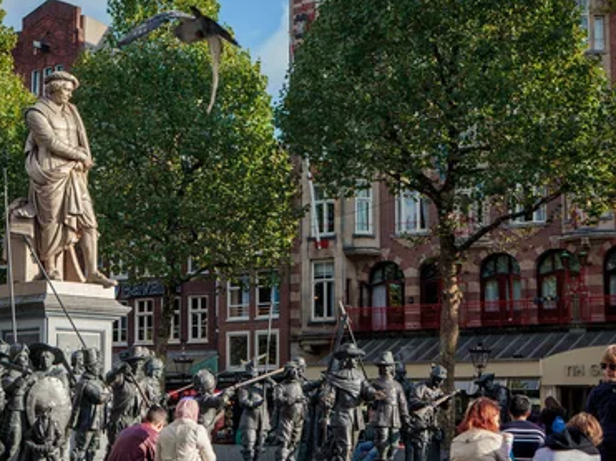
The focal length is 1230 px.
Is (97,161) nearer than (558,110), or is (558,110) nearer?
(558,110)

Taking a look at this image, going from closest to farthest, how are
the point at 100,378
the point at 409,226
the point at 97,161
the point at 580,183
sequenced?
the point at 100,378 < the point at 580,183 < the point at 97,161 < the point at 409,226

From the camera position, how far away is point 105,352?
1918cm

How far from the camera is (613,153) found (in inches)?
1159

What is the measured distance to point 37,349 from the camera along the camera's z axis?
16411 millimetres

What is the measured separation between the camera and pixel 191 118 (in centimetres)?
3795

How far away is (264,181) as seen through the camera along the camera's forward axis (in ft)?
130

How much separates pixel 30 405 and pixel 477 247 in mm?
30499

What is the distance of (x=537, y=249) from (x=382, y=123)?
15.5 m

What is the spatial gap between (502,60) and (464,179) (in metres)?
2.98

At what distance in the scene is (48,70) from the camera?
58.0m

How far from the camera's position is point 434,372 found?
20.7 m

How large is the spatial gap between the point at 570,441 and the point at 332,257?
3887cm

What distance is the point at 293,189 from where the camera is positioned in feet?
133

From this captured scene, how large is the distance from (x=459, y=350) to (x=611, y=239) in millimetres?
6395

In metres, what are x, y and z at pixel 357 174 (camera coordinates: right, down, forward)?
(1.20, -1.35, 29.97)

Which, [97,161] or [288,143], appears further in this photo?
[97,161]

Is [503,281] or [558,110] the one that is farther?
[503,281]

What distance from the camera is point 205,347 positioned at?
51.9 metres

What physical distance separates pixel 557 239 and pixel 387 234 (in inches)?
269

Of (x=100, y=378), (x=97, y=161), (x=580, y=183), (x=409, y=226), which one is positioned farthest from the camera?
(x=409, y=226)

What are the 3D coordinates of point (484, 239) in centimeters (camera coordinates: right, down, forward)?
(620, 32, 4371)

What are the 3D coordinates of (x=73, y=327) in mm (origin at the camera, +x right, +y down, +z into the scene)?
(-3425, 1421, 17908)
